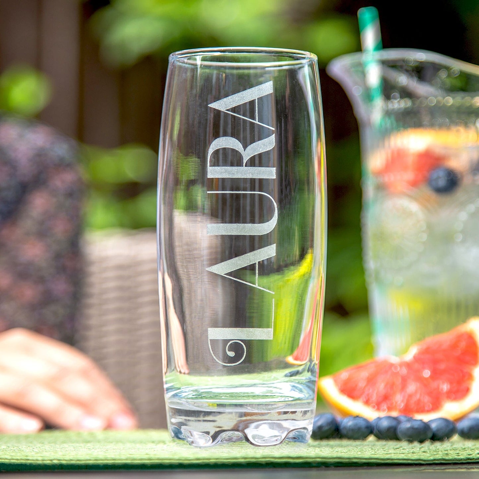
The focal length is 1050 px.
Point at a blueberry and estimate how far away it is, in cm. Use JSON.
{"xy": [414, 430], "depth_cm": 38.9}
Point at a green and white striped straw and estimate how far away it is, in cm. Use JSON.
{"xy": [369, 62], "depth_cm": 53.9}
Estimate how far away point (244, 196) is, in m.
0.373
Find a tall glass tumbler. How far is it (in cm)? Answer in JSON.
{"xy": [241, 243], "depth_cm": 37.2}
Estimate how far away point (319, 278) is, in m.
0.388
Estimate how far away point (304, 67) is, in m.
0.385
